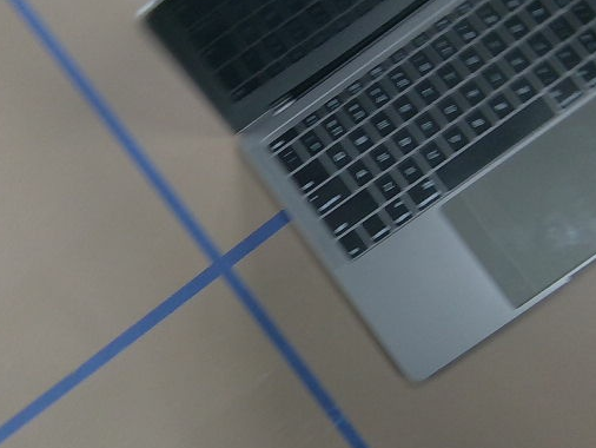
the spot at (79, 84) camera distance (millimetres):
411
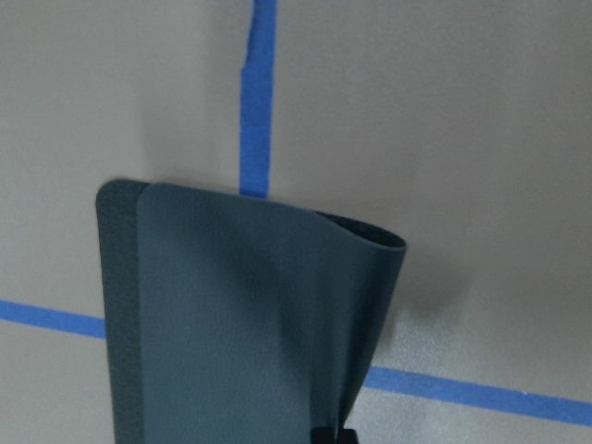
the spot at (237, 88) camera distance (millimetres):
134
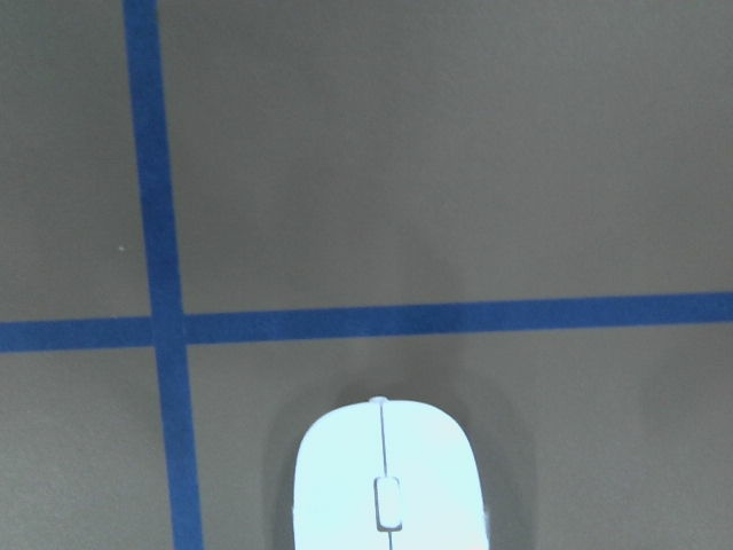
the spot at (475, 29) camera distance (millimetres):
157
